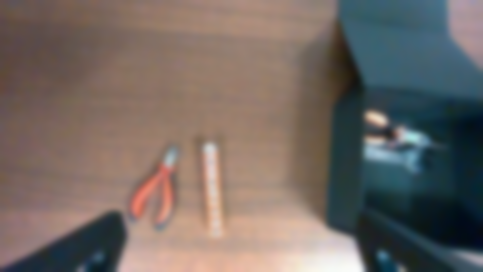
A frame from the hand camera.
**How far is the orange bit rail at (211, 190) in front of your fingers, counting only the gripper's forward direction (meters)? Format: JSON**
{"answer_m": 0.188}

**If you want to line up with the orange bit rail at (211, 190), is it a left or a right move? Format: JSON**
{"answer": "left"}

